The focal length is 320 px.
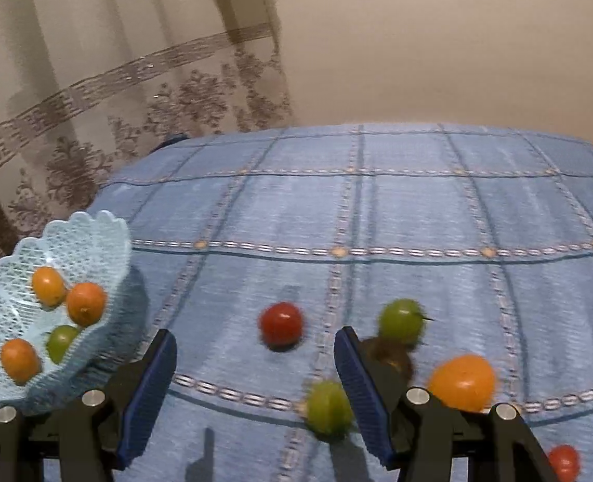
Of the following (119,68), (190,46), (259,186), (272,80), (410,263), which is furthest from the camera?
(272,80)

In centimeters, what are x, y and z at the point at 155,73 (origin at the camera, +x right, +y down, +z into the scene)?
(-26.9, -34.0, 53.0)

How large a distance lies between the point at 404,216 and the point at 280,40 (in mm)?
936

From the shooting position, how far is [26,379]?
16.7 centimetres

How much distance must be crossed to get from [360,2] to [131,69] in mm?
727

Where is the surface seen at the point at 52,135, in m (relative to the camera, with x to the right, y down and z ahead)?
(-0.373, -0.171, 0.373)

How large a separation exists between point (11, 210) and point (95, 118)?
205 mm

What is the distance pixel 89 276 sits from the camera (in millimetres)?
269

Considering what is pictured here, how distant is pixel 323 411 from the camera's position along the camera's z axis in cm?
14.4

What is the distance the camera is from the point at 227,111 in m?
0.709

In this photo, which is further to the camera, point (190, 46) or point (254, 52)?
point (254, 52)

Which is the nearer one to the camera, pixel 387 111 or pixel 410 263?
pixel 410 263

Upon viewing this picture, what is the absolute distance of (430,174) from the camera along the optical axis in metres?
0.326

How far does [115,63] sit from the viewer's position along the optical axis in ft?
1.511

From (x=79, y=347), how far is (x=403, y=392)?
0.173 m

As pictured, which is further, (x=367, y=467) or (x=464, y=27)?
(x=464, y=27)

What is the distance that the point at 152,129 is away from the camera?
1.905 ft

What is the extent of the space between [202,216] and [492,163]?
34.3 centimetres

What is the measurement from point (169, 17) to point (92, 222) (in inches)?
20.89

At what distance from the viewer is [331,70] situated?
0.959 m

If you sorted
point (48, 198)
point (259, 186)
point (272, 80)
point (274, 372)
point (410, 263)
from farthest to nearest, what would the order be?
point (272, 80) → point (48, 198) → point (259, 186) → point (410, 263) → point (274, 372)

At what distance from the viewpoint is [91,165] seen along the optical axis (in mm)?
419

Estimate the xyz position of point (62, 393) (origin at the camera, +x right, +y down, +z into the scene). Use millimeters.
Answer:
(-173, 116, 173)
